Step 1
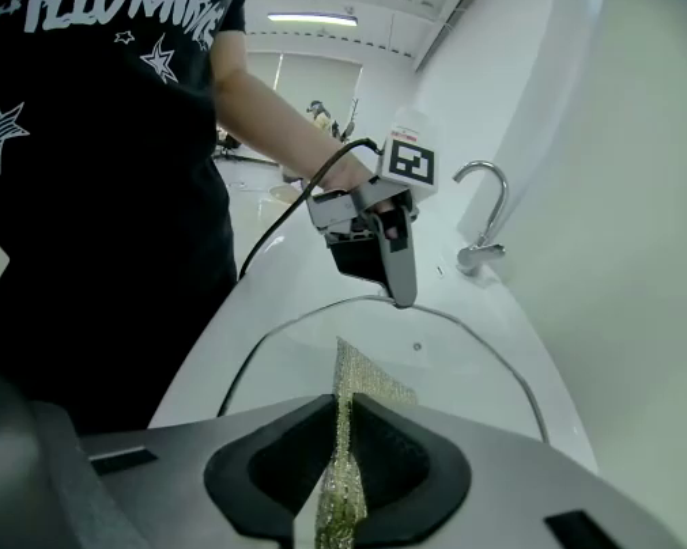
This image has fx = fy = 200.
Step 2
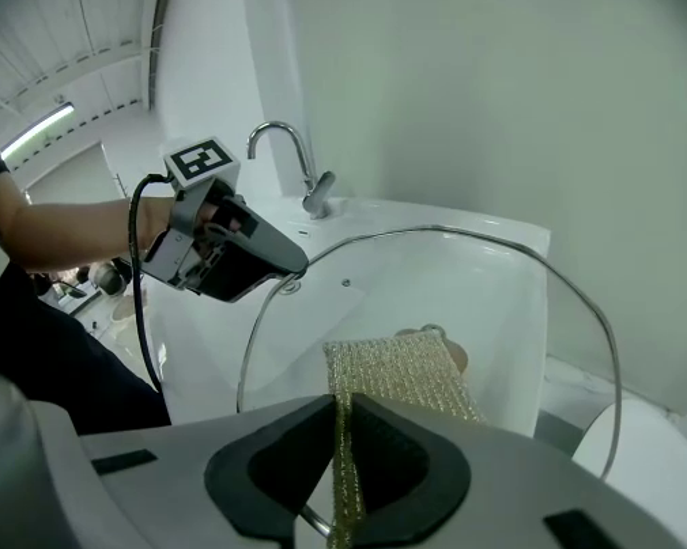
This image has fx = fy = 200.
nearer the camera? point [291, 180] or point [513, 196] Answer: point [513, 196]
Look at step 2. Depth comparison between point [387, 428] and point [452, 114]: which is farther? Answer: point [452, 114]
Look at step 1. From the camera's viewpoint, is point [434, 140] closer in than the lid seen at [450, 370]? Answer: no
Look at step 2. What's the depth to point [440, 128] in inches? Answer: 16.5 inches
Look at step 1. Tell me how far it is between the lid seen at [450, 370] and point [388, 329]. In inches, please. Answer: 3.5 inches
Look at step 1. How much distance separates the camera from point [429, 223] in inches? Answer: 30.2 inches
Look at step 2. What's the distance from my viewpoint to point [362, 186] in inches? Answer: 26.3 inches
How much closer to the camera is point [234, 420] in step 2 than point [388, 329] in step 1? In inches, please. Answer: 6.4 inches
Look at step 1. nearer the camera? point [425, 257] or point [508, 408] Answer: point [508, 408]
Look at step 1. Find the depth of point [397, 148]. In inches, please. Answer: 8.1 inches
